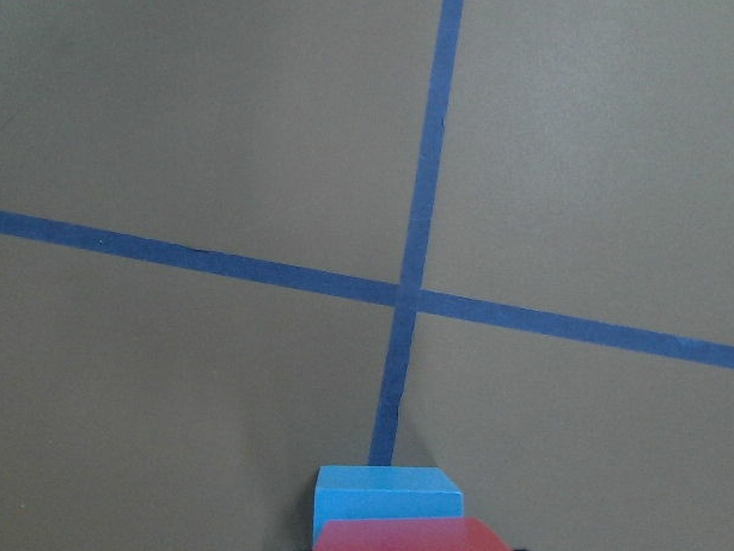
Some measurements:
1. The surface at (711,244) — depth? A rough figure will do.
25 centimetres
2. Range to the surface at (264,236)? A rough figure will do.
25 centimetres
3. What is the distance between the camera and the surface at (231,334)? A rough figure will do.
24 centimetres
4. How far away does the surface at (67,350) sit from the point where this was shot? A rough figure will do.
24 centimetres
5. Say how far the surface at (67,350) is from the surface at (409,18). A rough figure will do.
21 centimetres
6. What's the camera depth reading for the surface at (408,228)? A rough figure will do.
25 centimetres
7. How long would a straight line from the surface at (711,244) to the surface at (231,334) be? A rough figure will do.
22 centimetres
